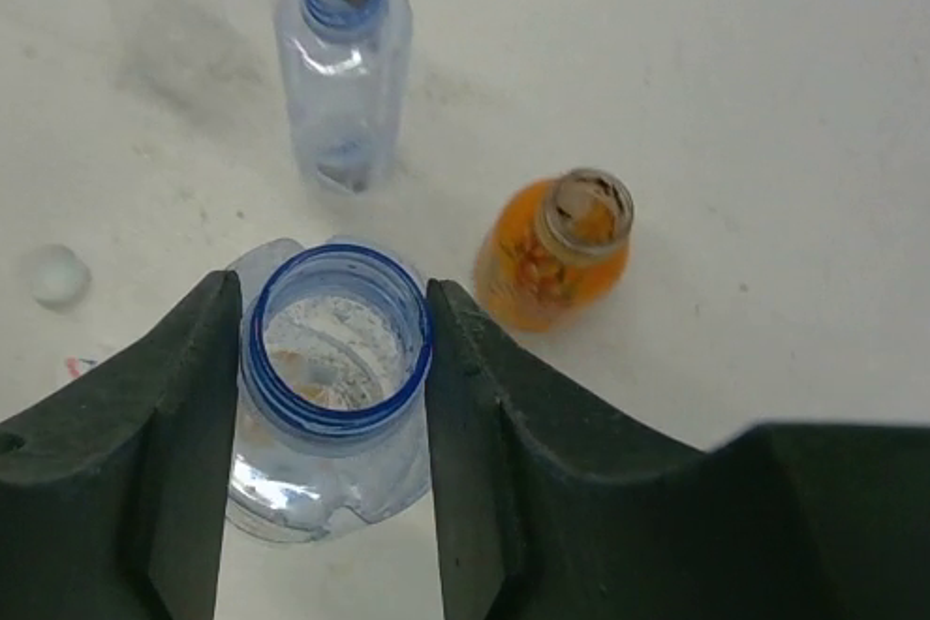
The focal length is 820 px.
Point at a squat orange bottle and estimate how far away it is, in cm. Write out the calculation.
Pixel: (555, 250)
Edge pixels: (509, 202), (602, 295)
Size in pixels = sqrt((602 - 509)^2 + (295 - 202)^2) = 132 px
Physical size ≈ 5.9 cm
Distance from the camera = focal length * physical size / size in pixels = 820 * 5.9 / 132 = 36.7 cm
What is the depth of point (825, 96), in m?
0.490
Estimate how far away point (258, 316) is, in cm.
13.7
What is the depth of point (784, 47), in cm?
50.0
